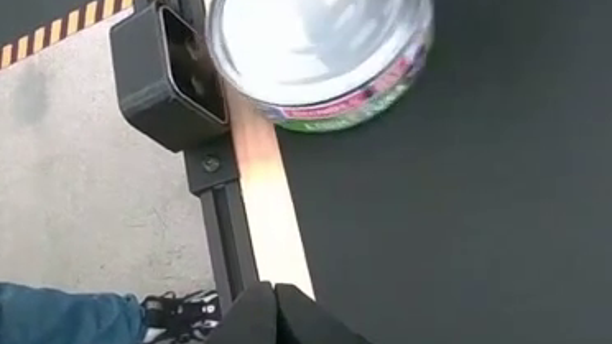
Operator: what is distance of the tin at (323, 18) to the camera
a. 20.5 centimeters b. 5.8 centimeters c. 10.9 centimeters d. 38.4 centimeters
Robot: a.
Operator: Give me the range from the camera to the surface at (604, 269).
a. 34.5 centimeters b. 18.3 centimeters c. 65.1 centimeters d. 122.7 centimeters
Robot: b.
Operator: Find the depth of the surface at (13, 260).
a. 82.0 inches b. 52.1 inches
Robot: b.
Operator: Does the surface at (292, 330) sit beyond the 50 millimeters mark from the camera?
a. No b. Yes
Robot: b.
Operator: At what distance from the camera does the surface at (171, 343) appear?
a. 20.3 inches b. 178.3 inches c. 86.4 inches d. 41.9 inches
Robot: d.
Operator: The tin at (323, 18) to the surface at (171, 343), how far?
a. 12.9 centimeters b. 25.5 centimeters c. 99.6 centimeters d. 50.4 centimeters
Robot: c.
